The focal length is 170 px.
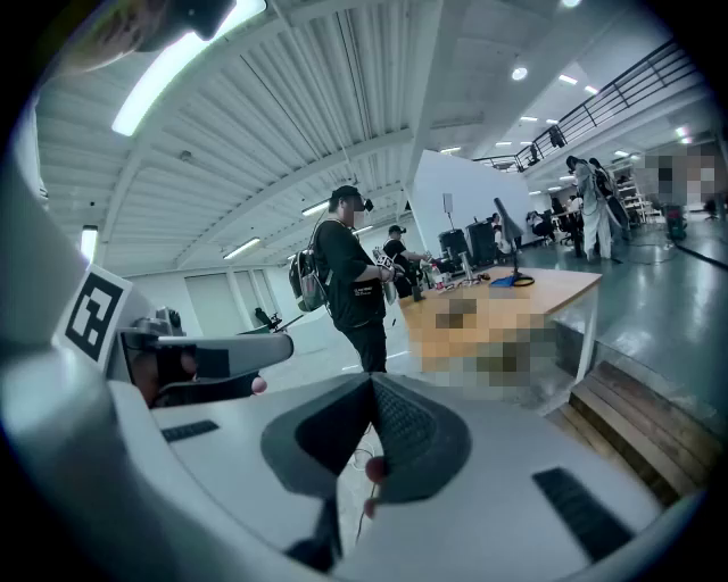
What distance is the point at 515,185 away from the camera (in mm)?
3724

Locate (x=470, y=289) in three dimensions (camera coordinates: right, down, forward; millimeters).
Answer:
(691, 8, 1061)

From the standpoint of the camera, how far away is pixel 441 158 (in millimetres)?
3807

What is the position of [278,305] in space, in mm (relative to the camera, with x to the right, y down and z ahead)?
(-2664, 507, 4723)

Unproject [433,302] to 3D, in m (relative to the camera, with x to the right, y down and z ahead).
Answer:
(0.431, 0.097, 1.080)

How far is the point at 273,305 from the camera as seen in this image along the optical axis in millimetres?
4712

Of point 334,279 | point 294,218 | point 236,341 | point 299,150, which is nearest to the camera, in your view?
point 236,341

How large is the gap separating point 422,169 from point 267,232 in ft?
14.056

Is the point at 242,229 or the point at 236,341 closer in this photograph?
the point at 236,341

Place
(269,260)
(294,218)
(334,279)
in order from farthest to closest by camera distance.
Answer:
(269,260) > (294,218) > (334,279)

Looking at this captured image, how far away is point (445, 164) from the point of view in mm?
3813

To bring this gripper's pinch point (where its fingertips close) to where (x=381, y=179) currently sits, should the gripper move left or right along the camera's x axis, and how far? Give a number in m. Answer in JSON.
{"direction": "right", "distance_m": 0.316}

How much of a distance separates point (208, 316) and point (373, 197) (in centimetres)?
536.4

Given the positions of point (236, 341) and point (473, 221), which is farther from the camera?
point (473, 221)

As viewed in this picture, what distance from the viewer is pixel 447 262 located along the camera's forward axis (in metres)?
2.320

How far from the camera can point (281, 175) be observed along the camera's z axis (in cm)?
222.4

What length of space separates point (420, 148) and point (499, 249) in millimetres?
2534

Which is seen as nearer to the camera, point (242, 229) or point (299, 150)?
point (299, 150)

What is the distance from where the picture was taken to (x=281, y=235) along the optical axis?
13.347 ft

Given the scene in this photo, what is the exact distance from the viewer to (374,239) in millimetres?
5618

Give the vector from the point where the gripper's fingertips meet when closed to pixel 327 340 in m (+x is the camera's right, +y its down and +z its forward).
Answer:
(-0.793, 0.968, 3.104)

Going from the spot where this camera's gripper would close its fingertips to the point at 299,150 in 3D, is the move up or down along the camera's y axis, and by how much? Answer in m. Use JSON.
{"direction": "up", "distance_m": 1.933}

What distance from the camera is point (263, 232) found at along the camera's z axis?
3797 mm

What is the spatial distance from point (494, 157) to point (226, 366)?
702.3 cm

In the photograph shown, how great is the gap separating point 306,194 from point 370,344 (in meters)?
3.252

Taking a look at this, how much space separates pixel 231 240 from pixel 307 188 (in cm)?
231.2

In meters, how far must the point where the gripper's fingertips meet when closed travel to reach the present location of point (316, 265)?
0.993
